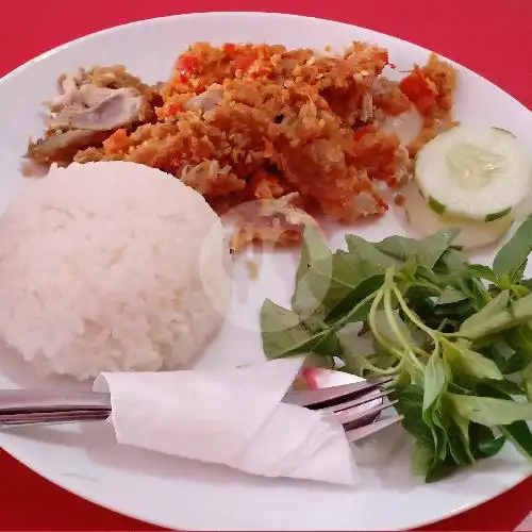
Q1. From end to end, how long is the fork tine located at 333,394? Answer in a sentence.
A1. That's around 4.0 cm.

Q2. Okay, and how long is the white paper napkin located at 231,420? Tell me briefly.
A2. Somewhere around 9.0 cm.

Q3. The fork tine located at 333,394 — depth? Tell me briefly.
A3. Approximately 38.7 cm.

